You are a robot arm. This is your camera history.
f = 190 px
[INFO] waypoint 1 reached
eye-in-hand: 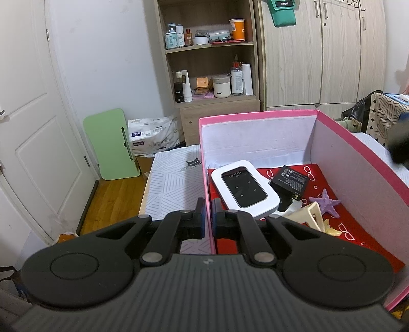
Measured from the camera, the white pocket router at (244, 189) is 22 centimetres away.
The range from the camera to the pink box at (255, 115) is 27 centimetres.
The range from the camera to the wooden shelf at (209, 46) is 82 centimetres.
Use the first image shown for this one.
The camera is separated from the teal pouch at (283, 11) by 66 centimetres.
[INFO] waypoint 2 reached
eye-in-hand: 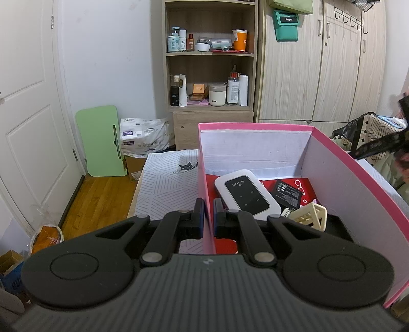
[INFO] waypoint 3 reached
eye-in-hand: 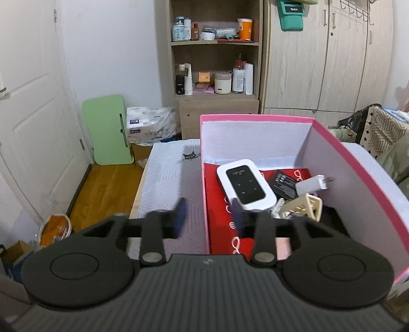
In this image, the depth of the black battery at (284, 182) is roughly 27 centimetres.
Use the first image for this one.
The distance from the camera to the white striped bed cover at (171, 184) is 31 centimetres.
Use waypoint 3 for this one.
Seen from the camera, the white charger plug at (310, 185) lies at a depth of 24 centimetres.
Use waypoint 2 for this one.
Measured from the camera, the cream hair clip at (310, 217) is 18 centimetres away.
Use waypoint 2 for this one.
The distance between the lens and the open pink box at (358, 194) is 19 centimetres.
